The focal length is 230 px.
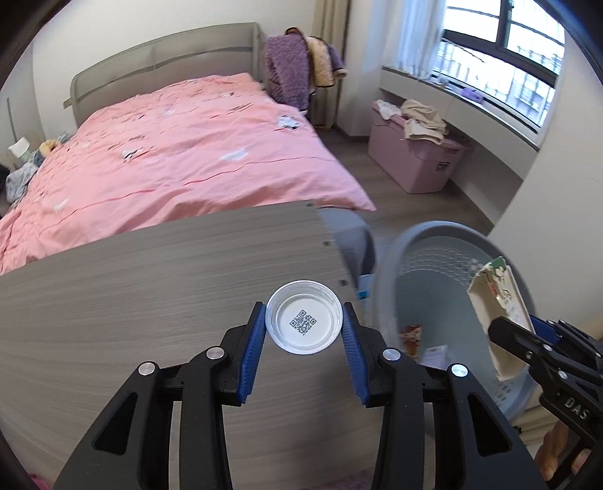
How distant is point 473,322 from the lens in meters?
0.297

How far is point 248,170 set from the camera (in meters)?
0.495

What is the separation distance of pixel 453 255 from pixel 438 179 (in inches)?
56.28

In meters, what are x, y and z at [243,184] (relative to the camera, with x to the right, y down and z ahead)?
(-0.125, -0.153, 0.462)

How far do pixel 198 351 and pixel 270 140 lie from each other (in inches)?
24.40

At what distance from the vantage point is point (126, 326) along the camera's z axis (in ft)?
0.587

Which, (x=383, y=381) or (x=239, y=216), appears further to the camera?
(x=239, y=216)

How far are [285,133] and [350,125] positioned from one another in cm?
143.1

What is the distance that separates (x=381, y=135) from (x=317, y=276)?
161.8cm

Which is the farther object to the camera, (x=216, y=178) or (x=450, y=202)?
(x=450, y=202)

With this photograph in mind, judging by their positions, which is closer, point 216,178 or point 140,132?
point 216,178

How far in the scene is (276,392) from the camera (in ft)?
0.535

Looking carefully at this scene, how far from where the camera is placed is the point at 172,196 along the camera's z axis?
44.2 centimetres

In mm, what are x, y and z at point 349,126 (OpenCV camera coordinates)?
(419, -1171, 1803)

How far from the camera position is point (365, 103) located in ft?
5.232

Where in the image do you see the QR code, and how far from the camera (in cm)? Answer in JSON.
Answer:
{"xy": [303, 317], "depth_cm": 12.2}

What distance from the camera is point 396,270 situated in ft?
0.664

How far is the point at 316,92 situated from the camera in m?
1.332
